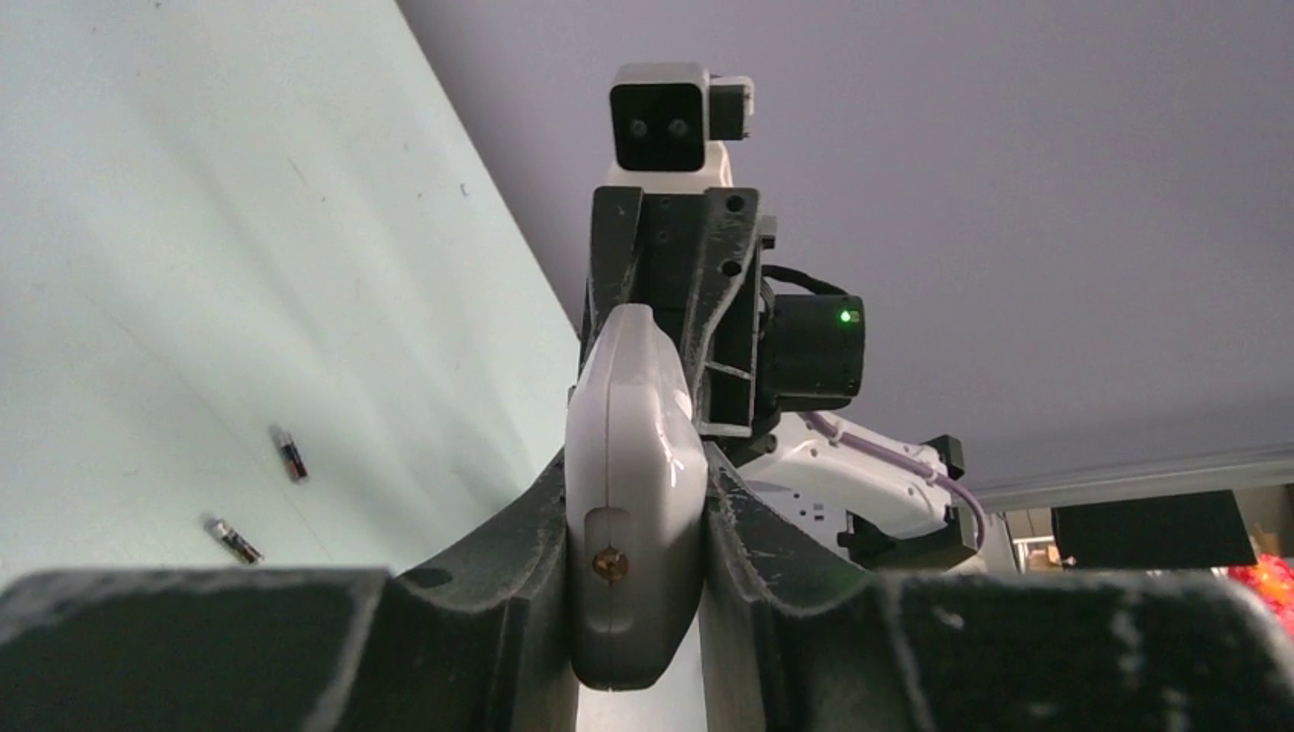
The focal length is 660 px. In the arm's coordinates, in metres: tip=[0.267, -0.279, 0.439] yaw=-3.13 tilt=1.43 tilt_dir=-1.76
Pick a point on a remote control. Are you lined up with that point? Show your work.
Remote control: at (634, 458)
Going straight down, the gripper lands at: (19, 593)
Error right in the picture ≈ -0.040 m (measured parallel to the ground, though from here the point appears right of the landing spot)
Error up in the picture ≈ -0.018 m (measured parallel to the ground, though from here the point appears above the landing spot)
Picture right, in the arm's axes = (cos(yaw), sin(yaw)) = (cos(-3.13), sin(-3.13)) = (-1.000, -0.012)
Picture up, in the arm's axes = (-sin(yaw), cos(yaw)) = (0.012, -1.000)
Move = error right · picture right + error up · picture up = -0.040 · (-1.000, -0.012) + (-0.018) · (0.012, -1.000) = (0.040, 0.018) m
New position = tip + move = (0.267, -0.279) + (0.040, 0.018) = (0.307, -0.261) m
Distance to move = √(0.040² + 0.018²) = 0.044 m
Lined up (within 0.02 m)? 0.044 ≥ 0.02, so no
